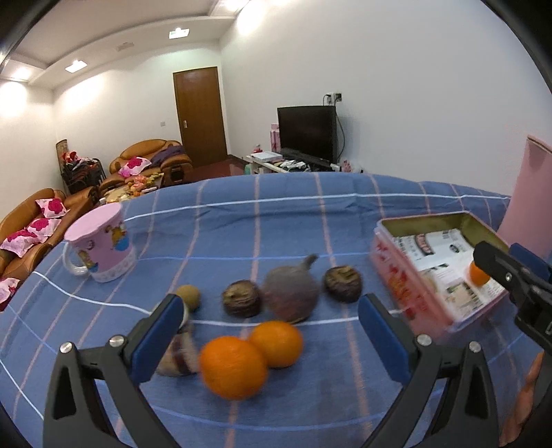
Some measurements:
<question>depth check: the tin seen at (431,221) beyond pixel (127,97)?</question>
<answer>No</answer>
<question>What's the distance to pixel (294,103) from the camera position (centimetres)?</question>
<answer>182.6 centimetres</answer>
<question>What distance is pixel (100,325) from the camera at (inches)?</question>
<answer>6.3 inches</answer>
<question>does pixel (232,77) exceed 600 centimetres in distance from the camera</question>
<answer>No</answer>
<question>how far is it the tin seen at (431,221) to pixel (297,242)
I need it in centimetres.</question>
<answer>19.6 centimetres</answer>
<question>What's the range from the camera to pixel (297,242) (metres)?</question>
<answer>0.266 metres</answer>
